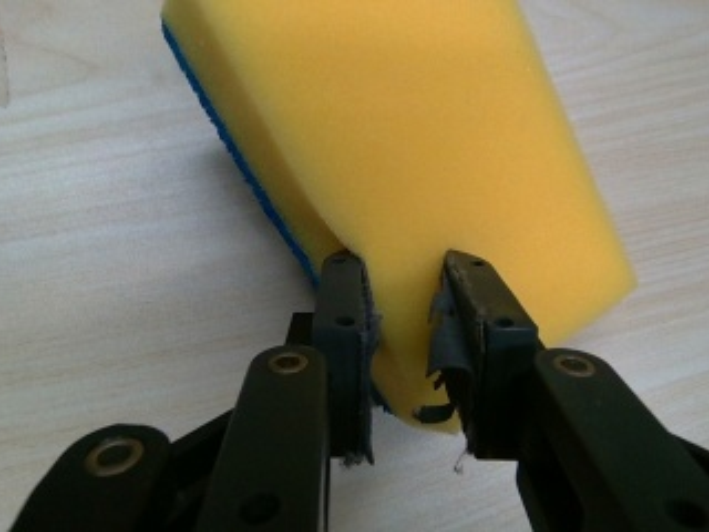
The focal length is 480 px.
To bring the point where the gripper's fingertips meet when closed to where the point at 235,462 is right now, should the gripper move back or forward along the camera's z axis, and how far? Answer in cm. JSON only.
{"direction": "back", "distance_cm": 6.0}

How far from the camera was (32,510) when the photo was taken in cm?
5.2

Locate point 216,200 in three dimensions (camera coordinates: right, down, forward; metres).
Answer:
(-0.040, -0.019, 0.141)

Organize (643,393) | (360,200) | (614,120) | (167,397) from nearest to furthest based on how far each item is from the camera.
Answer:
1. (360,200)
2. (167,397)
3. (643,393)
4. (614,120)

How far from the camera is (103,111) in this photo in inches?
5.55

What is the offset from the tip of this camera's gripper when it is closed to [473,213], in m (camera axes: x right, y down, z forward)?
(0.013, -0.018, -0.014)

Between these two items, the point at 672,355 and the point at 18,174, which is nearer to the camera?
the point at 18,174

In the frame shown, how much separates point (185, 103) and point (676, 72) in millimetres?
183

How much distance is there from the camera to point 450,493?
135mm

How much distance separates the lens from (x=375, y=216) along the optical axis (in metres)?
0.09

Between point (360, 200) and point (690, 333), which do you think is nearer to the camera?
point (360, 200)

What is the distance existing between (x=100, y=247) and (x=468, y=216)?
9.9 cm

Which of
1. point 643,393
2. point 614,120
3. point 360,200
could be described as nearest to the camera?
point 360,200

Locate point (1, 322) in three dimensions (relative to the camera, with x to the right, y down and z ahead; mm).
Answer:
(-91, 15, 125)

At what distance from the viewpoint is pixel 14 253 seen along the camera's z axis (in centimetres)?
12.9

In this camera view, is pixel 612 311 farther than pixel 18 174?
Yes

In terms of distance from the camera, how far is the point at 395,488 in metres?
0.13

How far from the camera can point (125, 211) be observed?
0.447ft

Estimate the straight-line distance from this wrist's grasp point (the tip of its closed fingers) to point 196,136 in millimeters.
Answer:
81

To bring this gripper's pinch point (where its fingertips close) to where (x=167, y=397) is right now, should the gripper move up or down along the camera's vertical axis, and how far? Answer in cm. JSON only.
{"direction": "down", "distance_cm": 2.7}

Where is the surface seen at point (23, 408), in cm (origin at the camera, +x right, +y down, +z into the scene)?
(-8.3, 3.6, 12.2)

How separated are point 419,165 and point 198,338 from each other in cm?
7.8

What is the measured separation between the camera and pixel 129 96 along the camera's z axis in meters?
0.14

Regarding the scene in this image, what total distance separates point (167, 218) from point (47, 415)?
59 millimetres

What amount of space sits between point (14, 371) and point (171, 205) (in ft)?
0.19

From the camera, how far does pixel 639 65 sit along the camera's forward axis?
18.1 centimetres

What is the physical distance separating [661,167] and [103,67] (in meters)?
0.19
